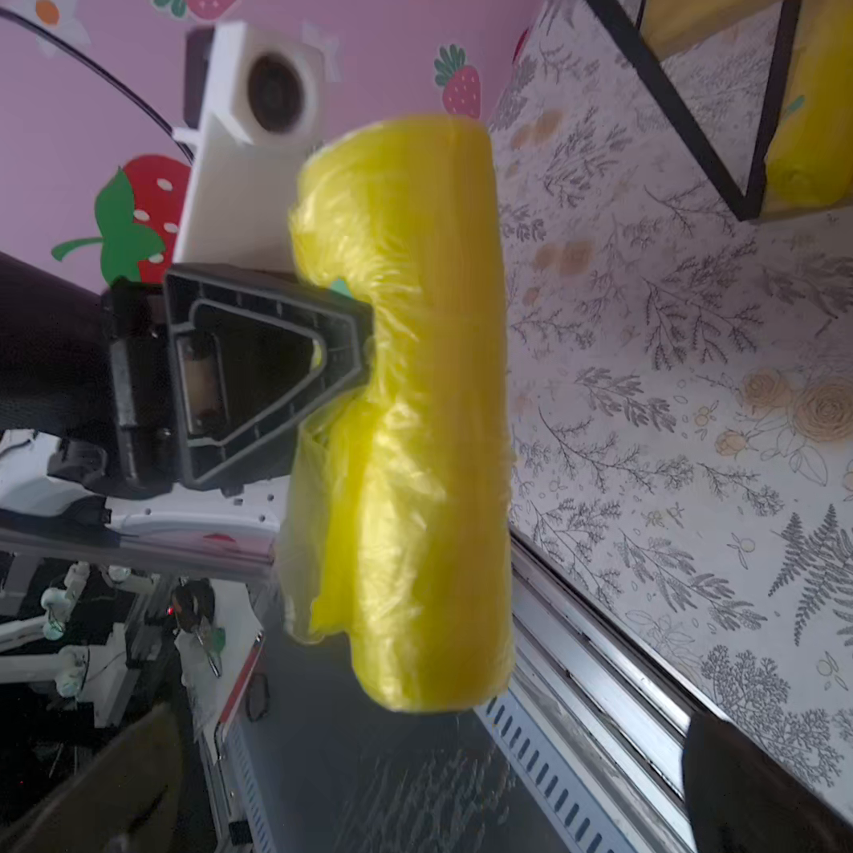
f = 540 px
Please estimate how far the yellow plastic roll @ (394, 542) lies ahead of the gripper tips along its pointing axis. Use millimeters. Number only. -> 43
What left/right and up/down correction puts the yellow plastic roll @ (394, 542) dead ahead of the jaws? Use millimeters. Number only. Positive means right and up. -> -8, 13
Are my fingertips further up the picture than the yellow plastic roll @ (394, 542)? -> no
